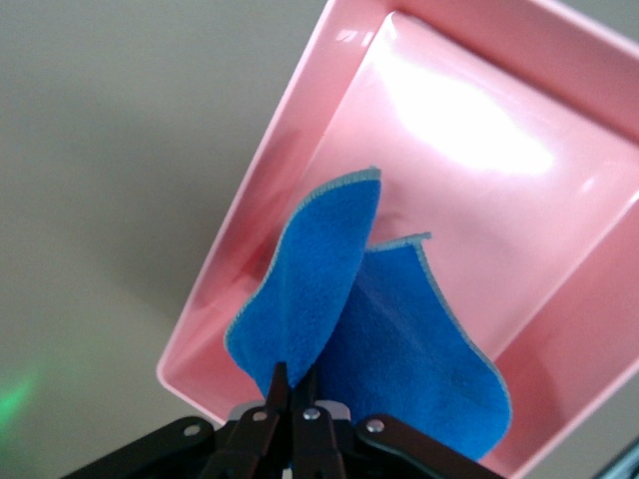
### Estimate the distance between the camera and the point at x=94, y=15.
~12.9in.

### Which is closer to the camera if you compare the point at x=337, y=94 and the point at x=210, y=156?
The point at x=337, y=94.

### What's the depth to the point at x=590, y=405?
~8.4in.

### In terms of depth, which comes first from the camera: the point at x=345, y=126 or the point at x=157, y=212?
The point at x=345, y=126.

